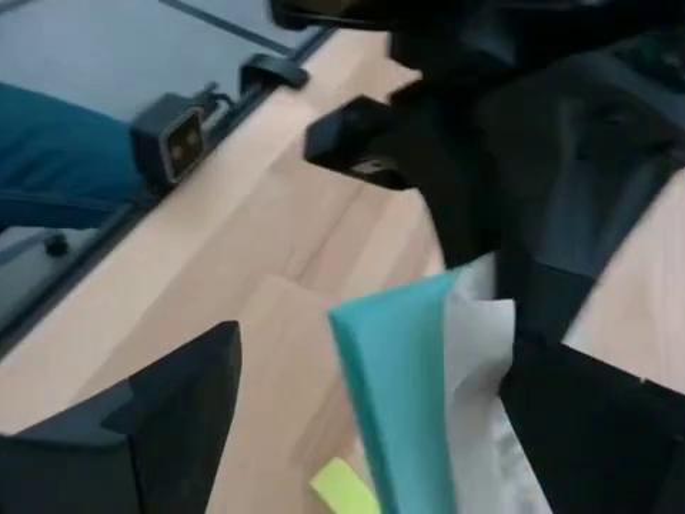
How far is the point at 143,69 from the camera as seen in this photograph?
5.440 ft

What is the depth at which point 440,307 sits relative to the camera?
0.117 meters

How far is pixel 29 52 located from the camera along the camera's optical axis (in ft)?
5.272

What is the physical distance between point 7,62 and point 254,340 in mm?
1861

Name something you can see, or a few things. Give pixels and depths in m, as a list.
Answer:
- pack [397, 379]: 0.112 m

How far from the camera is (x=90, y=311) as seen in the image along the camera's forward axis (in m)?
0.259

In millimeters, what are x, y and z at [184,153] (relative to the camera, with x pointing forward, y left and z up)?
(311, 108, 71)

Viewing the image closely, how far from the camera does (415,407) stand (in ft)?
0.370

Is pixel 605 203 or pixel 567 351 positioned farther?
pixel 605 203

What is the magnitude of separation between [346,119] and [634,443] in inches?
5.47

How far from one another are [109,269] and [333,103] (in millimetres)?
244

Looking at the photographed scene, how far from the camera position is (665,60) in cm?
10.6

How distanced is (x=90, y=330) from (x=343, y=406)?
0.487ft

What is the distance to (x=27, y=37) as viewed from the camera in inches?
65.16

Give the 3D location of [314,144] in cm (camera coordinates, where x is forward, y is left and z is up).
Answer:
(18.8, 1.2, 4.6)

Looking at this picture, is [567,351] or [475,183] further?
[475,183]

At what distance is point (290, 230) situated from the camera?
1.057ft
